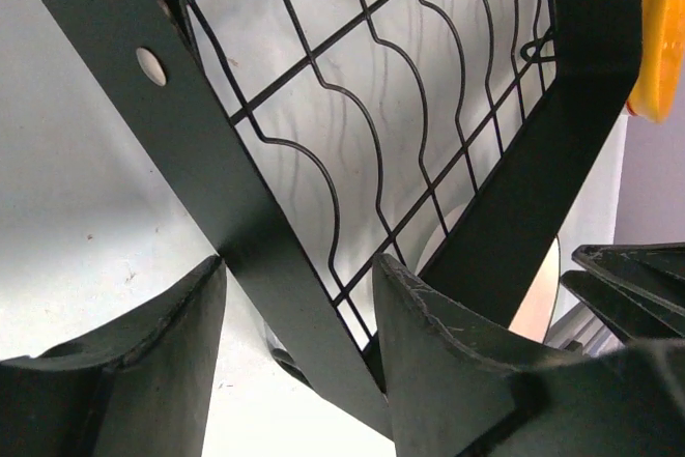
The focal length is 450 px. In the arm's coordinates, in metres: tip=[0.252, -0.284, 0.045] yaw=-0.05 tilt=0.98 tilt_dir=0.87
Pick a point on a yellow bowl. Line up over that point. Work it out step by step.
Yellow bowl: at (644, 104)
Spot straight below the gripper: (239, 244)
Gap right in the image ~ 0.278 m
Gap up in the image ~ 0.064 m
Image right, in the arm's axes = (cos(yaw), sin(yaw)) = (cos(-0.05), sin(-0.05)) = (0.999, -0.050)
Image up, in the arm's axes = (-sin(yaw), cos(yaw)) = (0.050, 0.999)
Move = gap right * image right + gap up * image up = 0.278 * (0.999, -0.050) + 0.064 * (0.050, 0.999) = (0.281, 0.050) m
Target = tip + move = (0.252, -0.284) + (0.281, 0.050) = (0.533, -0.234) m
Length of the move = sqrt(0.281**2 + 0.050**2) = 0.285 m
Lined up before the move (within 0.02 m)? 0.285 >= 0.02, so no
